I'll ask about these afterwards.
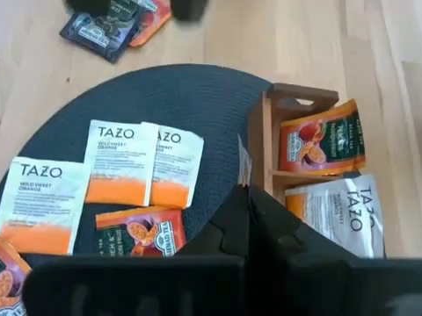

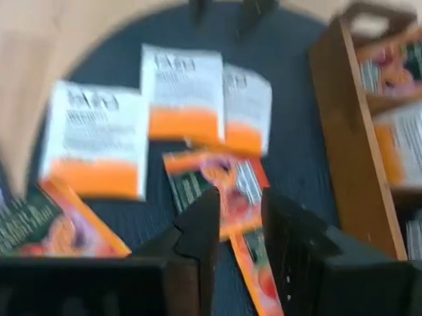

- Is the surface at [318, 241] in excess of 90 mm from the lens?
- No.
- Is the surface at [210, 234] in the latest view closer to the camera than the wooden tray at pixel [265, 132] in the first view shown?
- Yes.
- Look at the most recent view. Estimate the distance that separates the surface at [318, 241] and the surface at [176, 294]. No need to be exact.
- 42 mm.
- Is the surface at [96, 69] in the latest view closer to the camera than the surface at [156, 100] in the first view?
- Yes.
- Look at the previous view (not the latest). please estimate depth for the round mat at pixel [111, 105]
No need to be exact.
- 291 mm.
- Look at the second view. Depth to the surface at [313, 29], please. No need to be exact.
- 309 mm.
